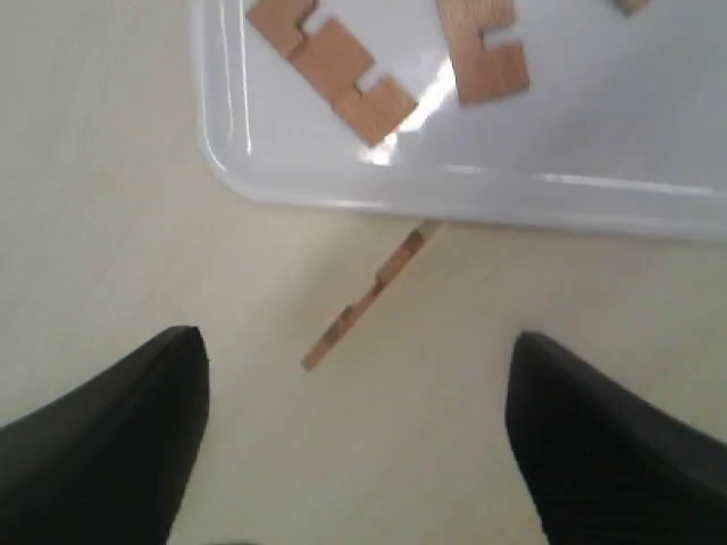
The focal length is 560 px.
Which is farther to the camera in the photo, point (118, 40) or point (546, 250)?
point (118, 40)

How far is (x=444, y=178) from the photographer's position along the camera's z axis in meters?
0.22

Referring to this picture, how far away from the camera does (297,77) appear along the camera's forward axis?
228mm

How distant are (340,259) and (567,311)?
97 millimetres

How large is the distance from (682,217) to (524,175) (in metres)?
0.06

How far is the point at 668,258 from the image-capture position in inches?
8.19

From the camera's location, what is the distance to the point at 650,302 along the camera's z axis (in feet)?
0.70

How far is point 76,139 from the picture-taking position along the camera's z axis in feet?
0.88

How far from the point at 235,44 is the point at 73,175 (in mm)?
111

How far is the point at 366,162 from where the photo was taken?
0.754 feet

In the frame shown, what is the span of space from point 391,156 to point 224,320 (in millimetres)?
120

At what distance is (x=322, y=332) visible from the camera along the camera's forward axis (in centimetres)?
26.2

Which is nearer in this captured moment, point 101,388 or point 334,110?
point 101,388

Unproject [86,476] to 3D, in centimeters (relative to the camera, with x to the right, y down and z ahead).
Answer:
(-3.5, 2.9, 7.2)

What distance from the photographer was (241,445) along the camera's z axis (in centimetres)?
29.9

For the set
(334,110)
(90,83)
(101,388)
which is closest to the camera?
(101,388)

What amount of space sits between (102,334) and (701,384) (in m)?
0.28

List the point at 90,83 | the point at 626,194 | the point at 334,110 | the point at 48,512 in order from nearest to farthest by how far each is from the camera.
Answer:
the point at 48,512, the point at 626,194, the point at 334,110, the point at 90,83

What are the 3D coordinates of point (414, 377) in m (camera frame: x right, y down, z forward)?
(0.024, 0.059, 0.255)

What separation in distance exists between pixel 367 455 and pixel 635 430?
0.21 meters

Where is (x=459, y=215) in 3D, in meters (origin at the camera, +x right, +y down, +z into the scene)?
(0.039, -0.013, 0.222)

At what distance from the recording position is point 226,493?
12.31 inches
